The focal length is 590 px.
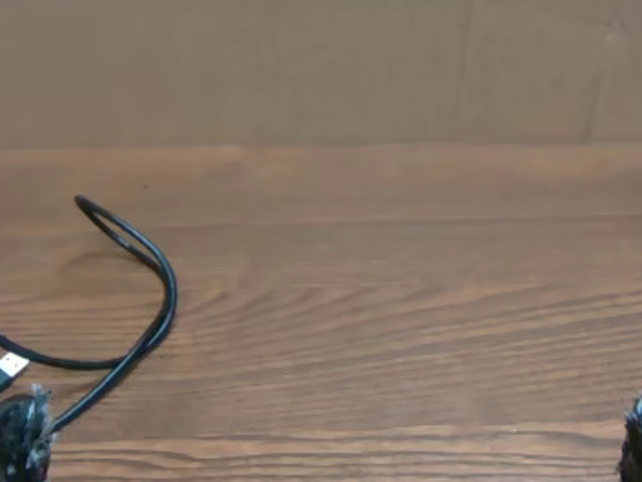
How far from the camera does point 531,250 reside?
444 mm

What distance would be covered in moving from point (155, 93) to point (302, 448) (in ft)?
1.379

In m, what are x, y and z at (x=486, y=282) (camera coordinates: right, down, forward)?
(0.115, 0.029, 0.409)

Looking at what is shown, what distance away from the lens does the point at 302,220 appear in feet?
1.591

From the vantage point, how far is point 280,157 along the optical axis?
59.1 cm

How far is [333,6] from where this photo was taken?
554mm

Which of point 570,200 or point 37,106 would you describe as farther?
point 37,106

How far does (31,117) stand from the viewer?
0.606m

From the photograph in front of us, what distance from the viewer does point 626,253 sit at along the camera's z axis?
0.437 m

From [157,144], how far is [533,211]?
38.0cm

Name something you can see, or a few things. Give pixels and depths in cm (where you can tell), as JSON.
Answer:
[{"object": "silver-tipped plug", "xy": [10, 366], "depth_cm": 33.8}, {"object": "cables", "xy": [164, 266]}]

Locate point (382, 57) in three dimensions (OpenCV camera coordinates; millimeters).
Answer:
(62, -182, 578)

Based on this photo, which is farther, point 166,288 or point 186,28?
point 186,28

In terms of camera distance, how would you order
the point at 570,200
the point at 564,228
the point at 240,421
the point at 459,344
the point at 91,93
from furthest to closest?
the point at 91,93 → the point at 570,200 → the point at 564,228 → the point at 459,344 → the point at 240,421

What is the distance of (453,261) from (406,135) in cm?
22.5

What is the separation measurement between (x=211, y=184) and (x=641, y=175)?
0.405m

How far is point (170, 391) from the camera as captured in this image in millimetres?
329

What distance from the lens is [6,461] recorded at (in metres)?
0.086
